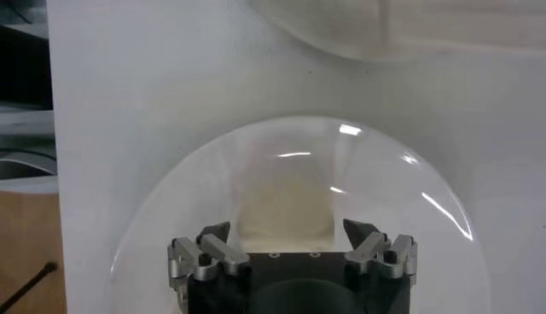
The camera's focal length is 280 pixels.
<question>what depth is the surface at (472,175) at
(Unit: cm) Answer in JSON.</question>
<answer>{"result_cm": 26.3}</answer>
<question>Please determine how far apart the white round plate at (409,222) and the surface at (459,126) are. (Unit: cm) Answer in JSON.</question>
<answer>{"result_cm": 10.3}</answer>
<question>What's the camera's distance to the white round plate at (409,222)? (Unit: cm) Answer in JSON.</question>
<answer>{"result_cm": 24.7}</answer>
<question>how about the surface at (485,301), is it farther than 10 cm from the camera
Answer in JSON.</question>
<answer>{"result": true}</answer>
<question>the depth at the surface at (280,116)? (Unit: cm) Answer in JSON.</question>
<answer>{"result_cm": 24.8}</answer>
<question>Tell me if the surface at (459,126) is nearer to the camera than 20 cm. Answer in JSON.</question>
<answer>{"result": false}</answer>
